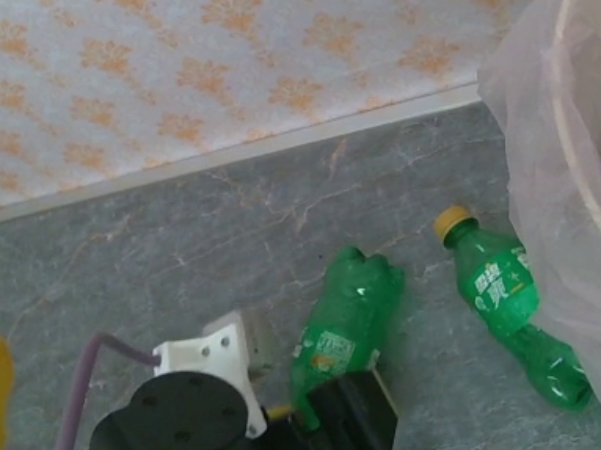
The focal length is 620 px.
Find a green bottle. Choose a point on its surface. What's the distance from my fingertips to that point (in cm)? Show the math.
Where the fingertips would meet: at (322, 366), depth: about 9.3 cm
Green bottle: at (496, 286), depth: about 41.5 cm
Forward = object depth - fingertip depth = 41.5 - 9.3 = 32.2 cm
Right of the fingertips: about 11.9 cm
Down from the fingertips: about 6.7 cm
Straight-line distance = sqrt(forward^2 + right^2 + down^2) = sqrt(32.2^2 + 11.9^2 + 6.7^2) = 35.0 cm
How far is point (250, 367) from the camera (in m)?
0.391
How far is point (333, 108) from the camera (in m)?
0.652
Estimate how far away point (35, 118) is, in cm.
67.9
